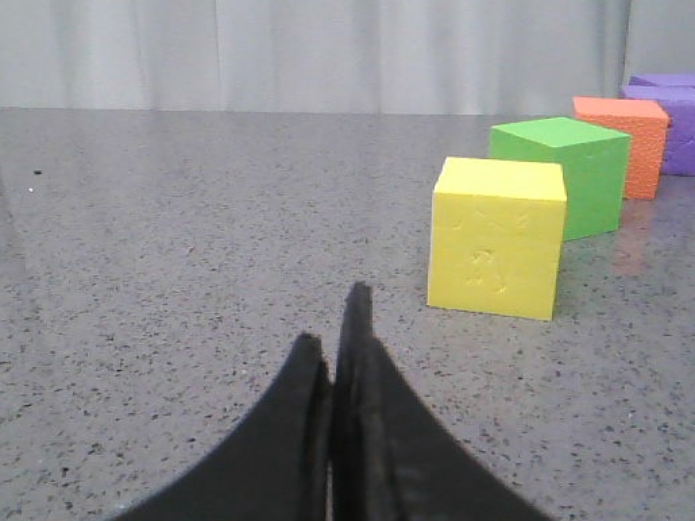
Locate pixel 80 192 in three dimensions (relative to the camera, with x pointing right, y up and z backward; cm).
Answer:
(-20.3, 5.2, -50.4)

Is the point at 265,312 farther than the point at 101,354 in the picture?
Yes

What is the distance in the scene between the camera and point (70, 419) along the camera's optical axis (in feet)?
0.85

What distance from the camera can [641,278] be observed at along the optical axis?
1.189 ft

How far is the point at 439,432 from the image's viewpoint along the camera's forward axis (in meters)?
0.09

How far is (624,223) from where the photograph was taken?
0.44 m

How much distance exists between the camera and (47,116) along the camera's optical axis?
74.7 centimetres

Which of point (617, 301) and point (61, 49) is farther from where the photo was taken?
point (61, 49)

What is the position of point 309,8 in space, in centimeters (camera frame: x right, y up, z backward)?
(-4.1, 27.4, -71.3)

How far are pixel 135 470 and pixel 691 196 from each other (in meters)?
0.42

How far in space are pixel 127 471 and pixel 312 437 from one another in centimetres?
16.5

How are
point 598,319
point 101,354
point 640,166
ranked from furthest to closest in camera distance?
point 640,166, point 598,319, point 101,354

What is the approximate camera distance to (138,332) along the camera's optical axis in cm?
31.5

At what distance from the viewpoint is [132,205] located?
47.4cm

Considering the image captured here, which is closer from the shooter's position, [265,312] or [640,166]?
[265,312]

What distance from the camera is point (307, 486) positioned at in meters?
0.07

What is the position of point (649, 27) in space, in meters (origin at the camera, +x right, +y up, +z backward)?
(0.310, 0.239, -0.677)

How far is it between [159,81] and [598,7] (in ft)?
1.60

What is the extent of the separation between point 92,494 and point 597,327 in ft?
0.74

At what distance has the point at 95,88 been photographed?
0.77 metres

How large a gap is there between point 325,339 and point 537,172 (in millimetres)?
136

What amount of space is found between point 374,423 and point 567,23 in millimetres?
702

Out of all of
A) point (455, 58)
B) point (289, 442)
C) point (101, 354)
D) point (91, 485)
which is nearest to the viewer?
point (289, 442)
